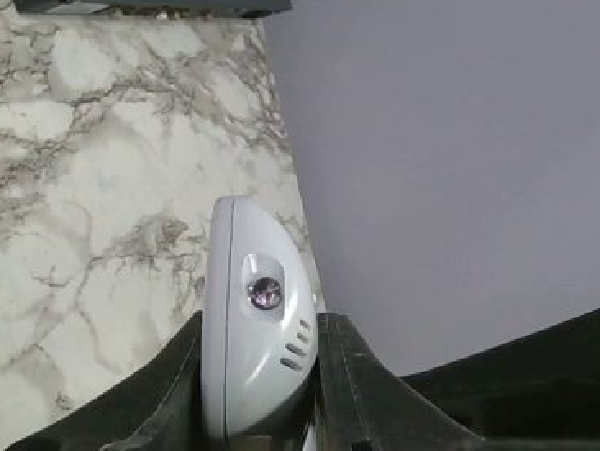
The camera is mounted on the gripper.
In this picture, how far from the camera is the spot at pixel (27, 397)?
A) 196.8 cm
B) 61.1 cm
C) 109.7 cm
D) 34.0 cm
Answer: D
What's the z-distance of the spot at pixel (431, 307) from the camera?
A) 80.8 cm
B) 115.3 cm
Answer: A
How big is the depth gap between the spot at pixel (387, 358) and the spot at pixel (558, 64)?
A) 15.8 cm
B) 10.9 cm
Answer: B
Give the 3D distance separating the spot at pixel (431, 307) and the spot at pixel (387, 358).
A) 9.2 cm
B) 16.7 cm
Answer: A
So how far away from us is the spot at pixel (451, 323) in this picture?
A) 80.4 cm
B) 139.6 cm
C) 46.3 cm
Answer: A
